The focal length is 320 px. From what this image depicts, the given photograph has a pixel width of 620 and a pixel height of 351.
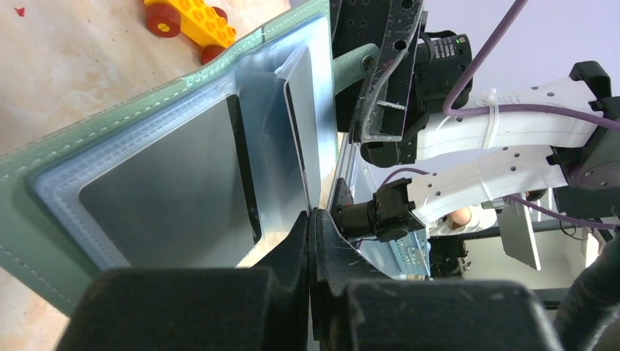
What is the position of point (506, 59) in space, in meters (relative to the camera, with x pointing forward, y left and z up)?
(0.631, -0.385, 0.234)

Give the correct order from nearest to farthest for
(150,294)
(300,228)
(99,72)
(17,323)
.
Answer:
(150,294) → (300,228) → (17,323) → (99,72)

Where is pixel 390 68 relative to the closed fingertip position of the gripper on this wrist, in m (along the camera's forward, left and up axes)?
(0.048, -0.047, 0.086)

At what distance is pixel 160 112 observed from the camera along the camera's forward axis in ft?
0.319

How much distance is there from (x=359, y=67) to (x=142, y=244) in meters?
0.182

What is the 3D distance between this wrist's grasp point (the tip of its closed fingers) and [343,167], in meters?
0.553

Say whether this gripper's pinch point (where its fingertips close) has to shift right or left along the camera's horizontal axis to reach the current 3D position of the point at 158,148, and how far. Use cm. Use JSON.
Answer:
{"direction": "left", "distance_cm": 4.9}

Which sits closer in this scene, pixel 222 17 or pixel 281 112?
pixel 281 112

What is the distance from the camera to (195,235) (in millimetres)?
119

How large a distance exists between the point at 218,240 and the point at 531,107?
0.346 meters

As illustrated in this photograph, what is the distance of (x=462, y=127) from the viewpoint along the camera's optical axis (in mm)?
346

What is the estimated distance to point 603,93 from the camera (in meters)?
0.337

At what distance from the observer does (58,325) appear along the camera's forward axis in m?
0.170

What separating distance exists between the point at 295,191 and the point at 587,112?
1.107ft

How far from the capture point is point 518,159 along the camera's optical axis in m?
0.409

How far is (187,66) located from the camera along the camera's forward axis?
304mm

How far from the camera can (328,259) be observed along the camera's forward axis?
8.8 centimetres

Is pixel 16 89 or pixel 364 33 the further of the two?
pixel 364 33

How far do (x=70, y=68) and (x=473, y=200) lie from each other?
0.472m

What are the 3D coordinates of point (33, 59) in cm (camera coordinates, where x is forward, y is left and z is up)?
(18.4, 16.6, 6.8)

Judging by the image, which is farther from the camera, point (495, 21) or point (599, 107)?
point (495, 21)

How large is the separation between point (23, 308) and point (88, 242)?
128 millimetres

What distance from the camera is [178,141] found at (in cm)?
10.5

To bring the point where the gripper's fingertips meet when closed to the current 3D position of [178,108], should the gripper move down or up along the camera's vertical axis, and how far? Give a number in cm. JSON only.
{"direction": "up", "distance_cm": 4.1}

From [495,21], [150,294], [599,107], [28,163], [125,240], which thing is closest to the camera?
[150,294]

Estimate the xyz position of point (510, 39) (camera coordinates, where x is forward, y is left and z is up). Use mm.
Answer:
(608, -381, 264)
